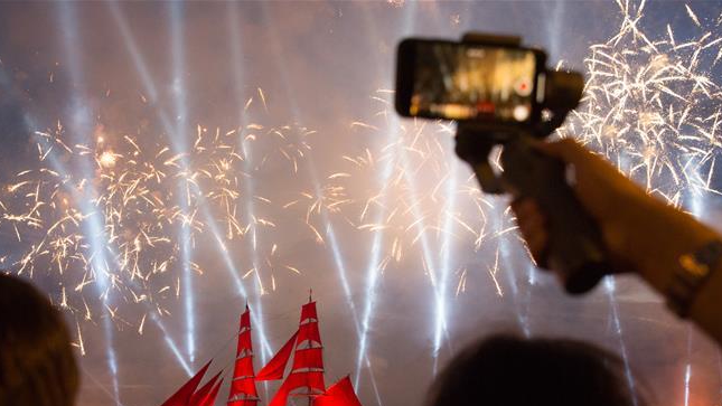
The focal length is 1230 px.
Tell me how wide the smartphone seen at <469, 82> is. roughly 0.075m
The smartphone seen at <469, 82> — real length? roughly 0.142m
Kindly provide the distance between the smartphone seen at <469, 82> and the gimbal handle seen at <547, 194>. roughly 0.178m
